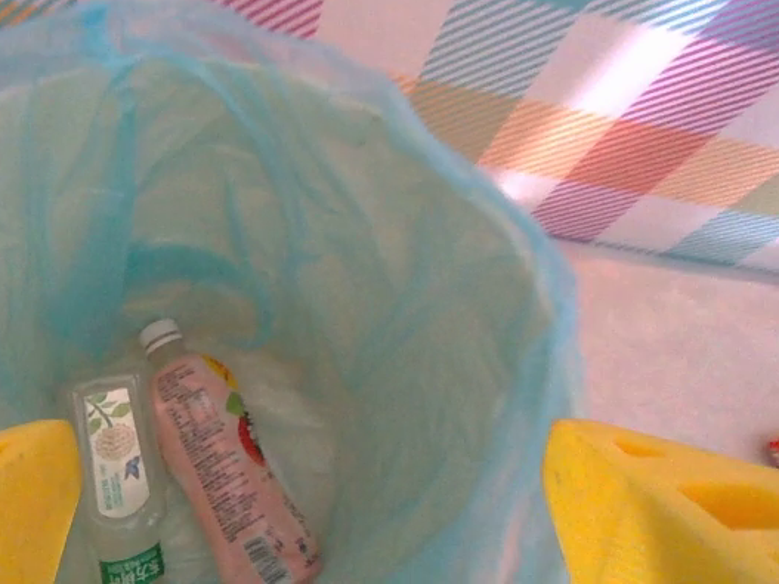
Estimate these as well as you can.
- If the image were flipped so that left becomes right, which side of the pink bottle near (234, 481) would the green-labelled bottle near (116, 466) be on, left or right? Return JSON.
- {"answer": "right"}
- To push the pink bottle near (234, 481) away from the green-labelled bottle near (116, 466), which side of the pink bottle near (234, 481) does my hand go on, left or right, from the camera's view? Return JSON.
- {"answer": "left"}
